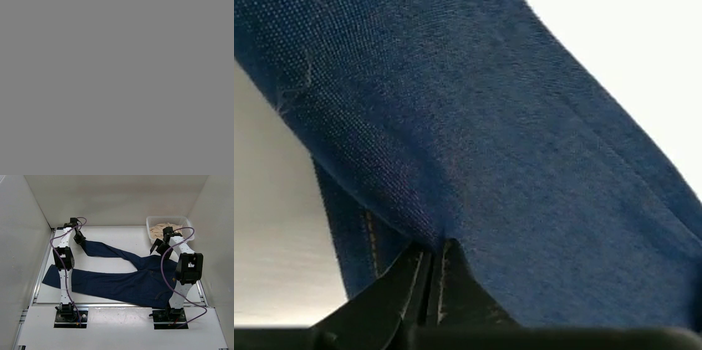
(1) I want to know how far point <283, 219> is from the denim @ <475, 115>. (Unit: millimetres) Leave out the unit.
Solution: 70
(2) So how far away from us is the denim @ <475, 115> in this picture (millimetres)? Leave out the unit.
Solution: 154
(3) Determine the distance from point <319, 166> to point <626, 40>. (Unit: millimetres) Leave out the unit.
Solution: 104
